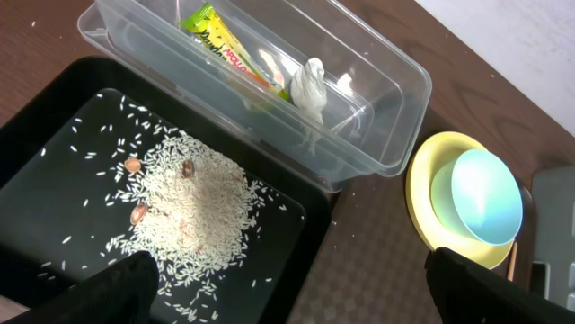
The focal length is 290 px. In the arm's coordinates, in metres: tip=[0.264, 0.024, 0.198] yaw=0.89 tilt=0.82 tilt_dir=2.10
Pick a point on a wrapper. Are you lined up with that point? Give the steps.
Wrapper: at (220, 40)
Going straight down, the gripper lands at: (211, 257)
Offset right in the picture ≈ -0.013 m, after correcting for the viewing angle (in raw pixels, the point is right of the landing spot)
Offset up in the picture ≈ 0.238 m
Picture right, in the arm's axes = (cos(yaw), sin(yaw)) = (cos(0.89), sin(0.89)) = (0.629, 0.777)
Picture up, in the arm's axes = (-sin(yaw), cos(yaw)) = (-0.777, 0.629)
Move = offset right × picture right + offset up × picture up = -0.013 × (0.629, 0.777) + 0.238 × (-0.777, 0.629) = (-0.193, 0.140) m
Target = tip + move = (0.264, 0.024) + (-0.193, 0.140) = (0.071, 0.164) m
Length of the move = √((-0.193)² + 0.140²) = 0.238 m
Lined up (within 0.02 m)? 0.238 ≥ 0.02, so no
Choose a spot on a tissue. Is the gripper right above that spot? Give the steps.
Tissue: at (308, 85)
Going straight down, the gripper lands at: (211, 257)
Offset right in the picture ≈ 0.089 m
Offset up in the picture ≈ 0.190 m
Picture right, in the arm's axes = (cos(yaw), sin(yaw)) = (cos(0.89), sin(0.89)) = (0.629, 0.777)
Picture up, in the arm's axes = (-sin(yaw), cos(yaw)) = (-0.777, 0.629)
Move = offset right × picture right + offset up × picture up = 0.089 × (0.629, 0.777) + 0.190 × (-0.777, 0.629) = (-0.092, 0.189) m
Target = tip + move = (0.264, 0.024) + (-0.092, 0.189) = (0.172, 0.213) m
Length of the move = √((-0.092)² + 0.189²) = 0.210 m
Lined up (within 0.02 m)? 0.210 ≥ 0.02, so no
